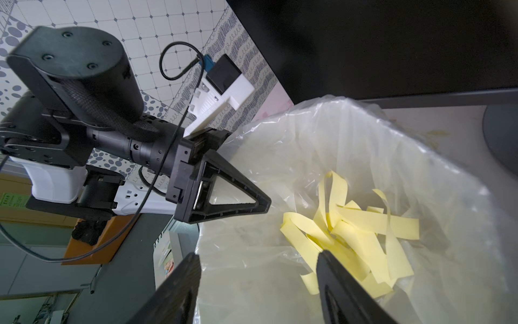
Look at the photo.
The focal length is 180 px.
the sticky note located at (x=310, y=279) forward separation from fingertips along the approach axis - 0.064 m
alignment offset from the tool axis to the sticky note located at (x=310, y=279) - right by 0.059 m, then down by 0.115 m
